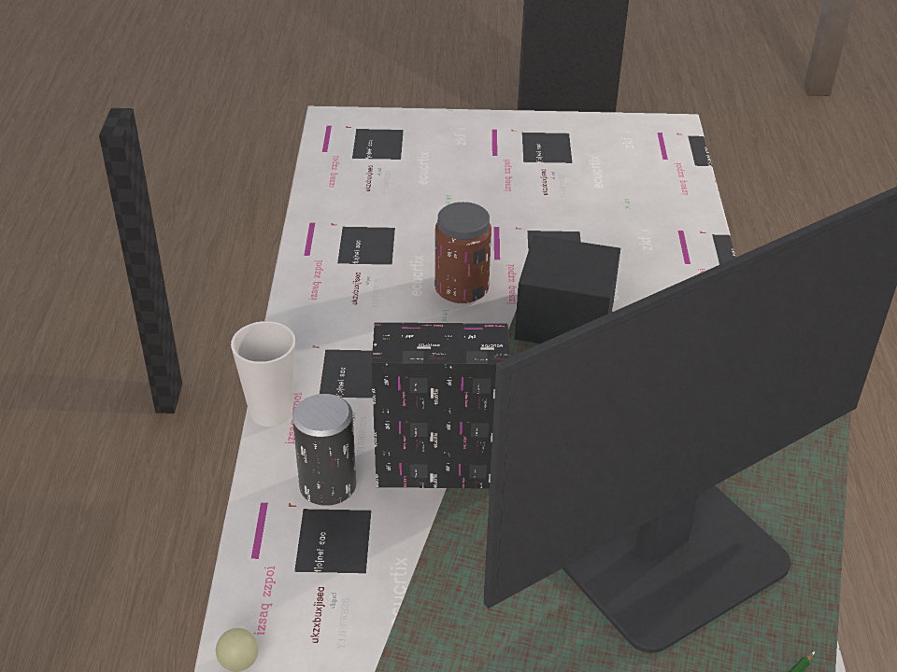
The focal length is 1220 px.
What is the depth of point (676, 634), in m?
1.255
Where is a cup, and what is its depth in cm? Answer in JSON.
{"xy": [266, 377], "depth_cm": 142.0}
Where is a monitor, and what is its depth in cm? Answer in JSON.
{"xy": [681, 426], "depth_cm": 117.0}
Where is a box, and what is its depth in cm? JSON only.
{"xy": [434, 402], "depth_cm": 132.2}
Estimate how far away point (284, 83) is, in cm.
389.8
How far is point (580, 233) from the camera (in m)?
1.793
